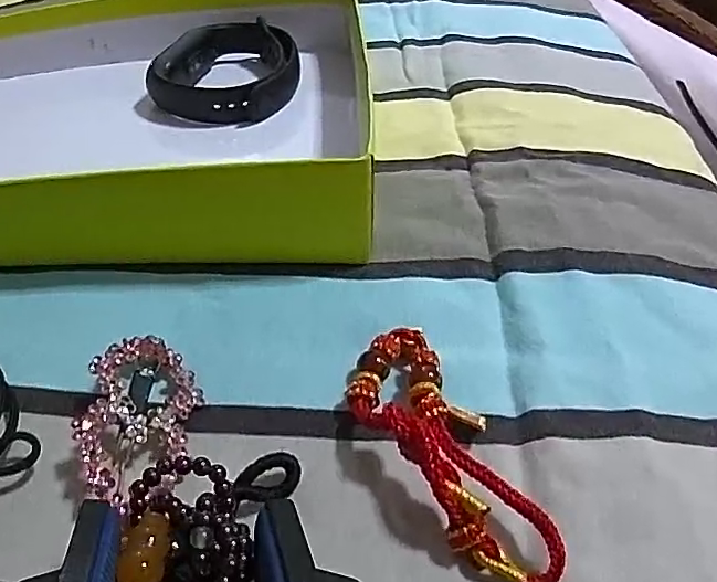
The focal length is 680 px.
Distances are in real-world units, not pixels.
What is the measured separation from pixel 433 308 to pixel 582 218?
0.06m

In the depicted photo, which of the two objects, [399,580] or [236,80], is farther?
[236,80]

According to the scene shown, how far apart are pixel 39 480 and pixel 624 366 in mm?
142

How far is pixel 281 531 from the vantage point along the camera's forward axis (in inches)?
4.15

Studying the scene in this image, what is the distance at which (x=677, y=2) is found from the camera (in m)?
0.51

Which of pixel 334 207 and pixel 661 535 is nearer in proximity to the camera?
pixel 661 535

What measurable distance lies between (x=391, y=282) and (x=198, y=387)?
59 millimetres

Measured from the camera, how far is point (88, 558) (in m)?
0.09

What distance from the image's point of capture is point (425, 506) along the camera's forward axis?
136 mm

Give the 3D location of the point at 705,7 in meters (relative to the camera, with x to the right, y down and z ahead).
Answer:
(0.317, -0.245, 0.502)

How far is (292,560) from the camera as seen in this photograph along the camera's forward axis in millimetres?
98

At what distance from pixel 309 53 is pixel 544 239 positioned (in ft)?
0.48

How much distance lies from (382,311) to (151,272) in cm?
6.5

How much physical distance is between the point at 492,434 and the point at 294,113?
14.8 centimetres

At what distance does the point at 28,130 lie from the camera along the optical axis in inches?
9.68

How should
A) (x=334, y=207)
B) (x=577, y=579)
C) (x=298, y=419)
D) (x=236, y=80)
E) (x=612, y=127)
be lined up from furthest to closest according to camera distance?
(x=236, y=80)
(x=612, y=127)
(x=334, y=207)
(x=298, y=419)
(x=577, y=579)

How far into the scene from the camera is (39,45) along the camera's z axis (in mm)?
282

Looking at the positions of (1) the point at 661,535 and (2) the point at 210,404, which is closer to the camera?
(1) the point at 661,535

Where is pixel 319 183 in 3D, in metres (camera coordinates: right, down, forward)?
(-0.009, -0.027, 0.168)

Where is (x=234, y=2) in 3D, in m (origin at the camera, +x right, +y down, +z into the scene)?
(-0.048, -0.128, 0.277)

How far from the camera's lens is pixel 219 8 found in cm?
27.8

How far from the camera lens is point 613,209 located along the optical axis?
204mm

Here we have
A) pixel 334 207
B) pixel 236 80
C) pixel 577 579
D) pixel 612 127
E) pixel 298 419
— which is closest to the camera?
pixel 577 579
